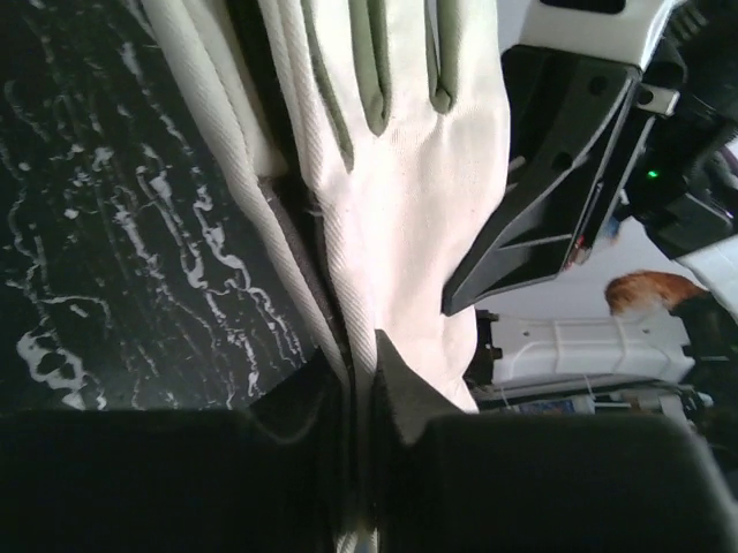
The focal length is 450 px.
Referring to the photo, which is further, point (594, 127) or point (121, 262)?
point (121, 262)

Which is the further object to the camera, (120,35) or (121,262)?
(120,35)

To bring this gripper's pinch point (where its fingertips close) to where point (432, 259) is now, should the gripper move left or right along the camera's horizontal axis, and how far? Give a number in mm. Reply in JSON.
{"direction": "right", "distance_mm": 29}

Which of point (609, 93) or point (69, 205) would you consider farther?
point (69, 205)

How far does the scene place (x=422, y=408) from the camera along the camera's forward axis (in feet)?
0.27

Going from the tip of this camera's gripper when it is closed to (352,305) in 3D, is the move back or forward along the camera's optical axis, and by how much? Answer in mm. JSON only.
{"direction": "back", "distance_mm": 43}

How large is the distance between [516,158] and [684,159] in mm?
135

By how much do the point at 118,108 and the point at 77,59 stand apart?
0.130 ft

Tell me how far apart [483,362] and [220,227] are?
0.996 feet

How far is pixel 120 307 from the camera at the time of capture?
1.001 feet

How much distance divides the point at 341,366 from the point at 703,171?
28.5cm

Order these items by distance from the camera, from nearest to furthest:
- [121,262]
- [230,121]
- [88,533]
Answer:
[88,533], [230,121], [121,262]

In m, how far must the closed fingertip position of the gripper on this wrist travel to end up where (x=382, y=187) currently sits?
0.05

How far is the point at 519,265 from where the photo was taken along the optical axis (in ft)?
0.74

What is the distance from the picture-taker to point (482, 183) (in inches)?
7.08

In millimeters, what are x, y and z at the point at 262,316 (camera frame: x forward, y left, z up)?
(423, 91, -33)

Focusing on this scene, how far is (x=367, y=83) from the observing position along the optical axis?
0.14 m

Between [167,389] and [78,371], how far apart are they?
0.208 ft

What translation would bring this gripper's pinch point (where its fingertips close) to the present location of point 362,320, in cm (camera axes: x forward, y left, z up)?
(-4.2, -0.1, 0.9)

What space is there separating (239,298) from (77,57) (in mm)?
219

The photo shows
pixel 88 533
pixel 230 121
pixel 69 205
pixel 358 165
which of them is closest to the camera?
pixel 88 533

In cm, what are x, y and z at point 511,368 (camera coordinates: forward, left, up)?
(48.8, -16.3, -9.5)

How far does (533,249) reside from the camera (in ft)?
0.75

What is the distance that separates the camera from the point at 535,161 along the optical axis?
7.72 inches

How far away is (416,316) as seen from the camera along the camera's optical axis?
0.587 ft

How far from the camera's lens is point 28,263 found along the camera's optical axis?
262 mm

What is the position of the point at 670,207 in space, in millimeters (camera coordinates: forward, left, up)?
(273, -190, 44)
